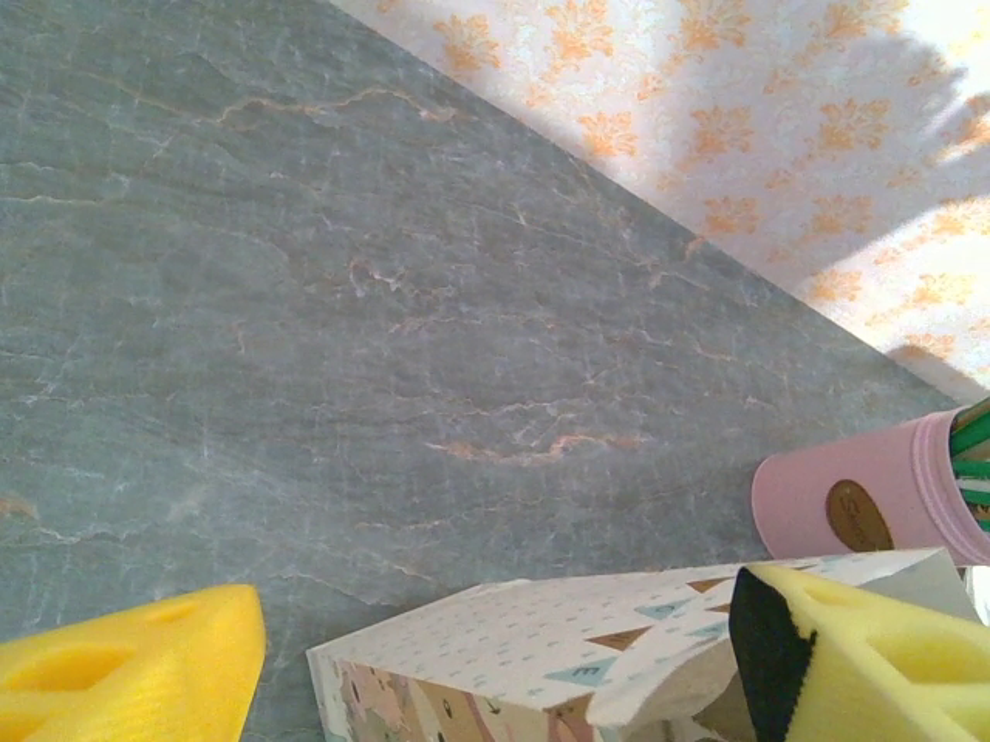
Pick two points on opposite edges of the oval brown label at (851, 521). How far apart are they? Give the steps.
True size ≈ 3.4 cm
Edge pixels: (834, 530), (877, 509)
Size in pixels = √((877 - 834)² + (530 - 509)²) = 48 px
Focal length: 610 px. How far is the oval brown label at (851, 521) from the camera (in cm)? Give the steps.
Depth = focal length · true size / size in pixels = 610 · 3.4 / 48 = 43.2 cm
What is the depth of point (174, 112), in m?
0.395
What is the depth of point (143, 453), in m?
0.320
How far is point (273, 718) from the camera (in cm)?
30.5
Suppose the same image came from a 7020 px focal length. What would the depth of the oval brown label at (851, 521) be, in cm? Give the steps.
Depth = focal length · true size / size in pixels = 7020 · 3.4 / 48 = 497.2 cm
